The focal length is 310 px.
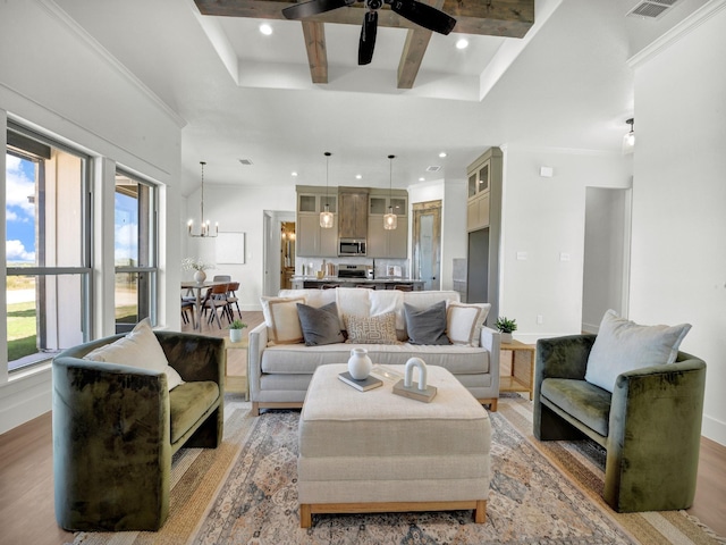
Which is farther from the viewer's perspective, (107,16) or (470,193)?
(470,193)

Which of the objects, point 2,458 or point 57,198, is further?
point 57,198

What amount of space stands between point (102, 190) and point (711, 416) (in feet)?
16.6

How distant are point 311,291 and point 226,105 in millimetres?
2351

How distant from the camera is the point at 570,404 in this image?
1779 mm

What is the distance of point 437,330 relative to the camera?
2701mm

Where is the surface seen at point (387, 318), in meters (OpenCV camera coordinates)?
(0.22, 0.41, 2.78)

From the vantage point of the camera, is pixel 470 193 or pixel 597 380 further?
pixel 470 193

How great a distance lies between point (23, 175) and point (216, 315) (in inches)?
131

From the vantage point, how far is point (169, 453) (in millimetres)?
1365

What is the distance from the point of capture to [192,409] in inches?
63.6

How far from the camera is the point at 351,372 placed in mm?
1704

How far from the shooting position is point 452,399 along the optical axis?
59.9 inches

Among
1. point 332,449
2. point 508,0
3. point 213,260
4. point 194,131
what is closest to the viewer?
point 332,449

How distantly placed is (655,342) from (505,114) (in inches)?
116

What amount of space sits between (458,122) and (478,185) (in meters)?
1.54

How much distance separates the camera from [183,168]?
233 inches

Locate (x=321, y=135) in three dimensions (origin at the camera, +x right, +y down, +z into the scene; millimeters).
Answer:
(-569, -1879, 4316)

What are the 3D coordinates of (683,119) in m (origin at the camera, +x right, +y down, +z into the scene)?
(2.36, -1.12, 2.31)

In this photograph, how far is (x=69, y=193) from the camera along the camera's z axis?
2.69m

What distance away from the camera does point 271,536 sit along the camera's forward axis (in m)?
1.32

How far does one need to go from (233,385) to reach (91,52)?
117 inches

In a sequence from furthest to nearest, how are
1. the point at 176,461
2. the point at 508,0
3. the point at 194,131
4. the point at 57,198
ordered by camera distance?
the point at 194,131
the point at 57,198
the point at 508,0
the point at 176,461
